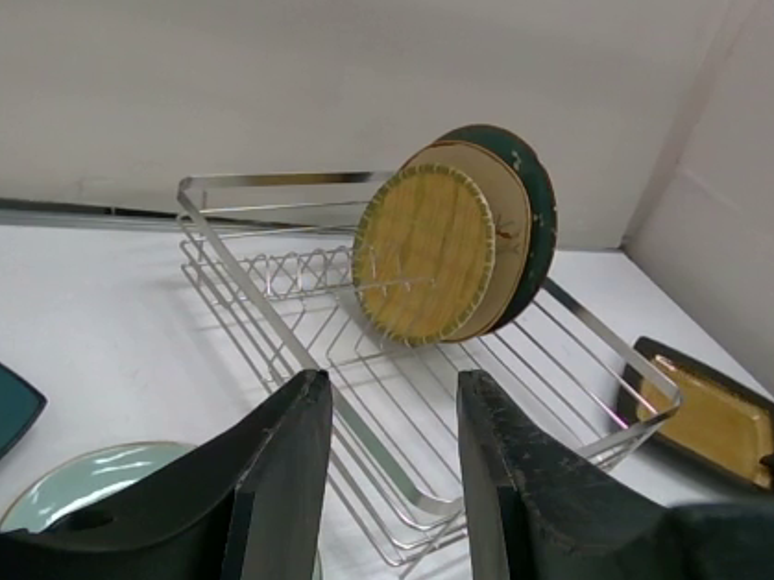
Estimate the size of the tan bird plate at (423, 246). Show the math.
True size ≈ 17.3 cm
Edges: (423, 165), (423, 342)
Size in the image = 342 - 165 = 177 px
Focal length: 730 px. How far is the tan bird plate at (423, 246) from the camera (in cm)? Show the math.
Depth = focal length * true size / size in the image = 730 * 17.3 / 177 = 71.4 cm
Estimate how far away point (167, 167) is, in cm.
77.5
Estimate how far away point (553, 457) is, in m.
0.096
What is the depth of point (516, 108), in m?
0.926
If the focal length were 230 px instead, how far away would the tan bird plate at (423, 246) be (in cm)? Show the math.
Depth = focal length * true size / size in the image = 230 * 17.3 / 177 = 22.5 cm
